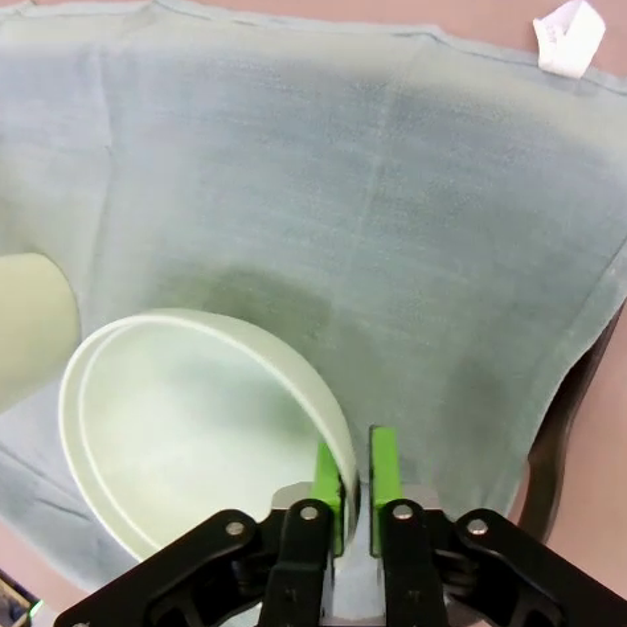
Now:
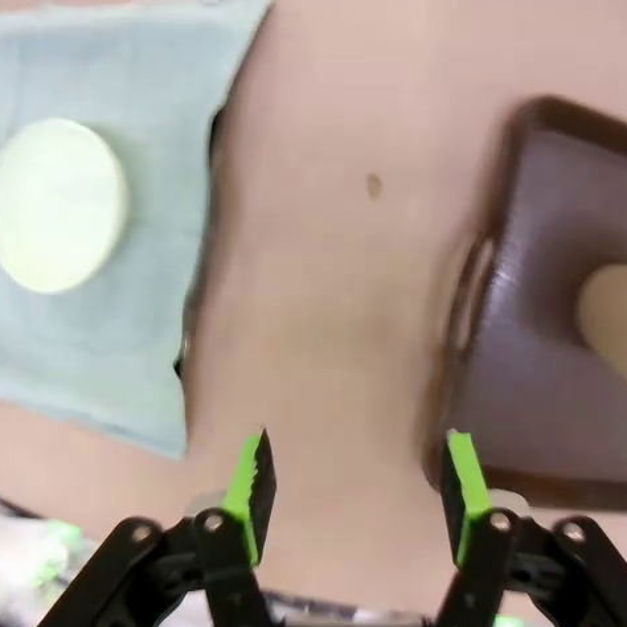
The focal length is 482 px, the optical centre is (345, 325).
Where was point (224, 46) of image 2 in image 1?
[613, 223]
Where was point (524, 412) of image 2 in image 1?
out of view
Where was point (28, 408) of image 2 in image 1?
hidden
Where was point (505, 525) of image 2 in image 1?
on the gripper
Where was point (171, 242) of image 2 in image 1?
hidden
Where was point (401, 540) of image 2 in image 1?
out of view
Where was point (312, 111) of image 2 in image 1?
out of view
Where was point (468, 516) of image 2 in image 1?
on the gripper
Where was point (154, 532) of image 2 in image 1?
on the gripper
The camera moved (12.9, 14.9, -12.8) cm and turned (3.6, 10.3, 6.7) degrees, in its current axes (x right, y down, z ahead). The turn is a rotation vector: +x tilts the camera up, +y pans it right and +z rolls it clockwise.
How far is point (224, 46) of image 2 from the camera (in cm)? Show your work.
Same point in image 1: (613, 223)
Lens distortion: too large to triangulate
Depth ≈ 26.6 cm
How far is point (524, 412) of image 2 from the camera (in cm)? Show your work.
Same point in image 1: out of view, so can't triangulate
Depth ≈ 33.8 cm
